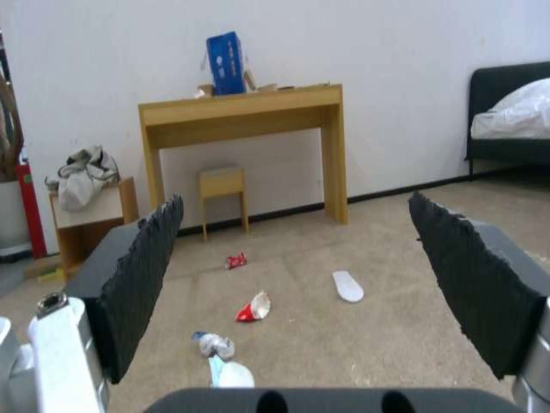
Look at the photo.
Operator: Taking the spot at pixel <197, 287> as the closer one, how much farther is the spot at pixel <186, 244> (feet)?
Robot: 2.1 feet behind.
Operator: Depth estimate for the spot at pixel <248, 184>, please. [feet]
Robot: About 7.9 feet from the camera.
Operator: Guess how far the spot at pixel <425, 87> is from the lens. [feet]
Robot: About 8.6 feet.
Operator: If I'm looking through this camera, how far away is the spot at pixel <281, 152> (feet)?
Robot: 8.0 feet from the camera.
